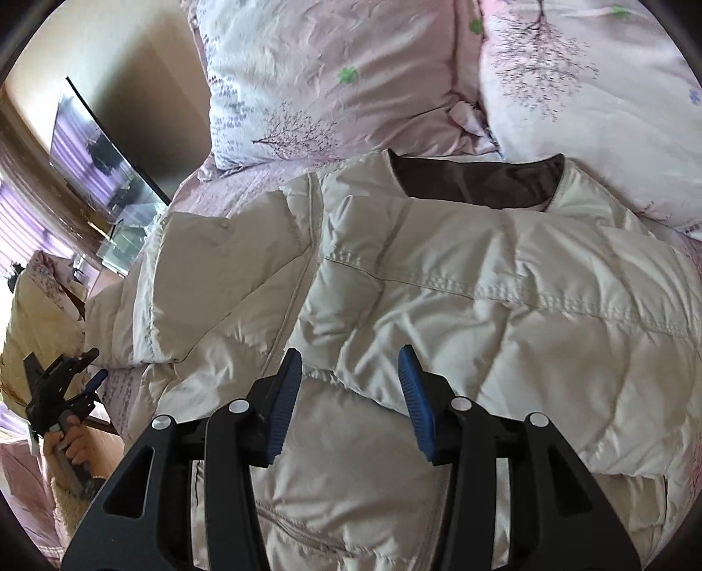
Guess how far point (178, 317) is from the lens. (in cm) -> 22.0 centimetres
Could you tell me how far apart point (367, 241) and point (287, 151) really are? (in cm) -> 24.5 centimetres
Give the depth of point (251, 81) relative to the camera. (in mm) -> 277 millimetres
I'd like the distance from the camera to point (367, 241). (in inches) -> 7.2 inches
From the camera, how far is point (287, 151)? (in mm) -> 340 millimetres
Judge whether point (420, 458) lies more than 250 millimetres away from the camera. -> no
